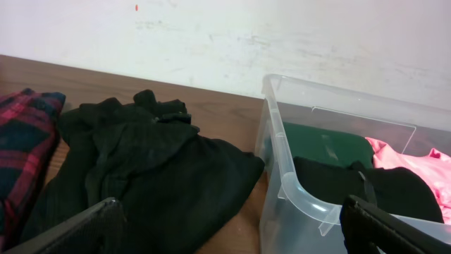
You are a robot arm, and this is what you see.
Thinking about the container @ [299, 221], would the plaid shirt @ [30, 109] need to go farther away from the camera or closer to the camera to end up in the same spot? -> Closer
Looking through the camera, how would the pink garment @ [431, 166] have to move, left/right, up/down and forward/back, to end up at the plaid shirt @ [30, 109]? -> Left 24.1 inches / up 3.5 inches / back 1.9 inches
Getting the plaid shirt @ [30, 109] to the green garment @ [331, 147] means moving it which way on screen, right or left? -> Right
If the goal is to move the gripper toward the container @ [299, 221], is the correct sideways direction left or right? -> Right
Along the gripper's pointing axis, does a displacement of 20 inches bring the fingertips beyond the plane level with the green garment @ [331, 147]? -> Yep
